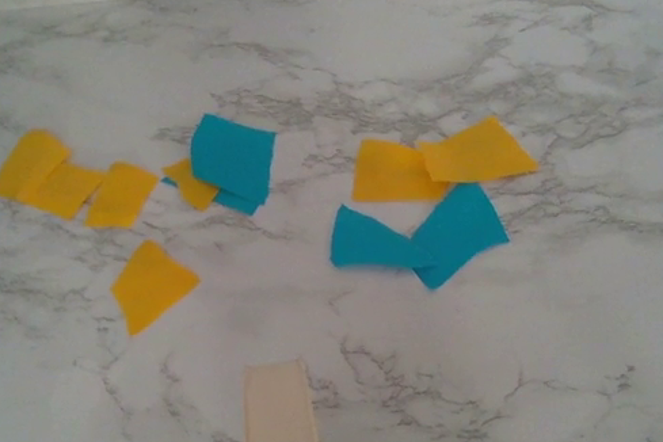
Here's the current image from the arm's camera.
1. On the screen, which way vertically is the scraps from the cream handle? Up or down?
up
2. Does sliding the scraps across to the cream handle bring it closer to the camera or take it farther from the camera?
closer
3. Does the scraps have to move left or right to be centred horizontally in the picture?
right
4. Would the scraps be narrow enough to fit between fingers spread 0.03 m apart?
no
